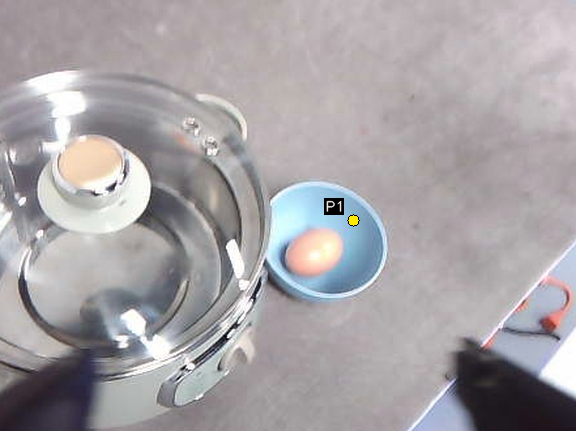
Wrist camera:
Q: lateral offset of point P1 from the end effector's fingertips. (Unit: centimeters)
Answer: Estimate: 7.2 centimetres right.
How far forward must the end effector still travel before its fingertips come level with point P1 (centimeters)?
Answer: 42.0 centimetres forward.
